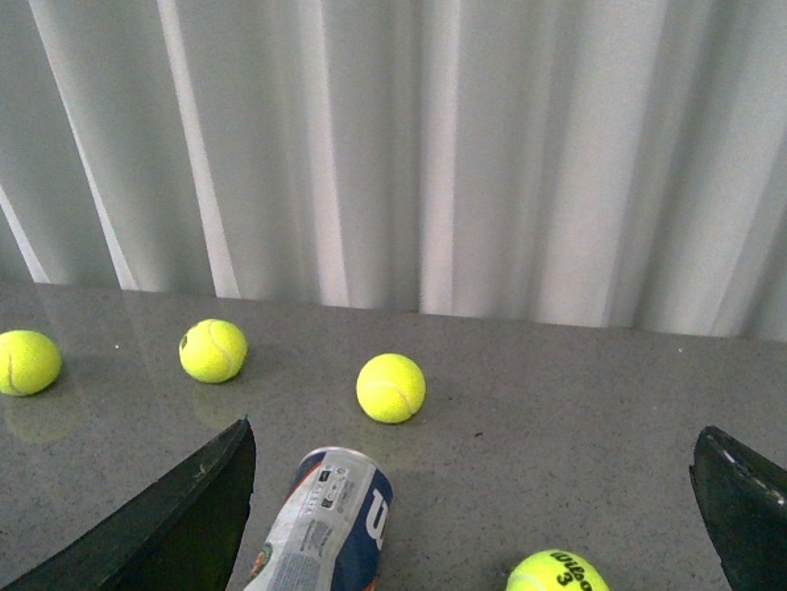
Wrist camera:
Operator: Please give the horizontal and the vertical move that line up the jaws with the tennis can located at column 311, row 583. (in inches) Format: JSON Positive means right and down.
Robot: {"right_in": -2.8, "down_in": 8.4}
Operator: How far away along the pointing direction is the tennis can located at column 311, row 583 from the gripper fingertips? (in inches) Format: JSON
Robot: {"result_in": 4.3}
